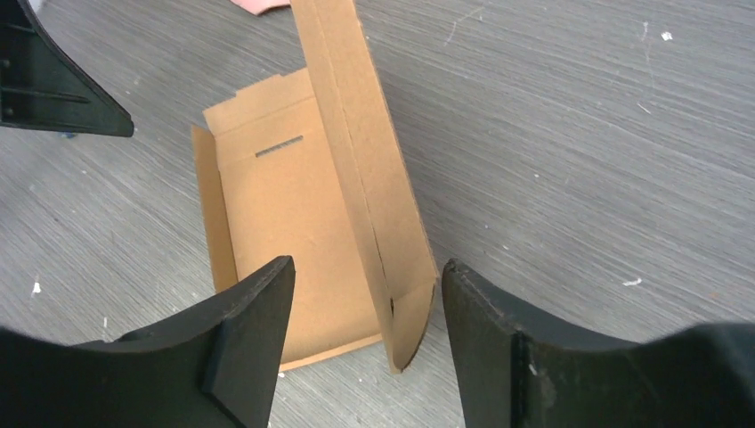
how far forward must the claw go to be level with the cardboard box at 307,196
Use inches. About 6.1 inches, forward only.
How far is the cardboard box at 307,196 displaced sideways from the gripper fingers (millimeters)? About 55 millimeters to the left.
